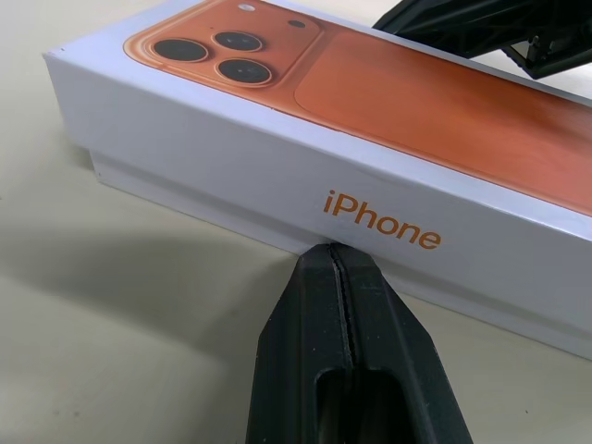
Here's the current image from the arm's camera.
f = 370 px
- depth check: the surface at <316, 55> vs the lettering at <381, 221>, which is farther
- The surface at <316, 55>
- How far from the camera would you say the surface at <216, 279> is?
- ~9.9 centimetres
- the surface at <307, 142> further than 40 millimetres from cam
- Yes
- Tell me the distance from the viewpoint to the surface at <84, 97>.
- ~8.7 centimetres
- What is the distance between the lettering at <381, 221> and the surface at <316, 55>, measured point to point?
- ~6.2 centimetres
